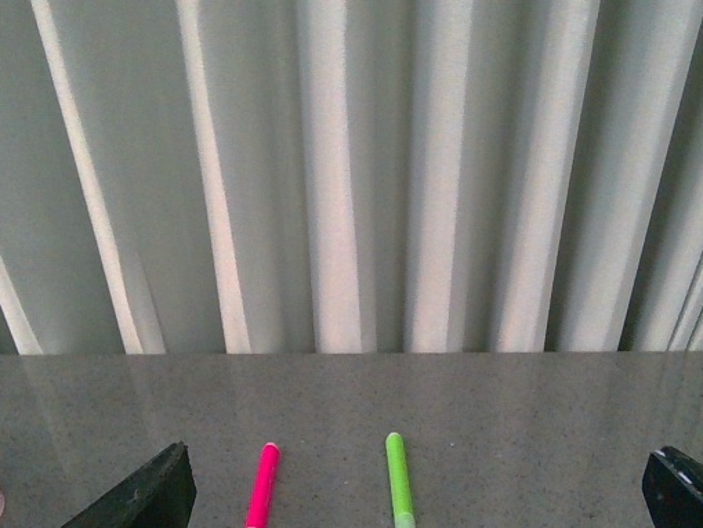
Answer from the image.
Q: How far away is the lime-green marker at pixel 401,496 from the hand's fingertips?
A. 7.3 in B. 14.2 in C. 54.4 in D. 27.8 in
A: B. 14.2 in
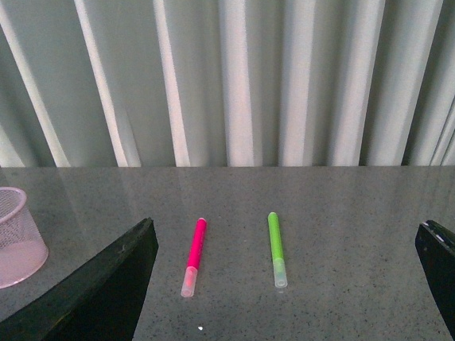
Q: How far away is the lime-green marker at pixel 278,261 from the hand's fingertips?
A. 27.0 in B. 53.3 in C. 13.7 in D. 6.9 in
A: C. 13.7 in
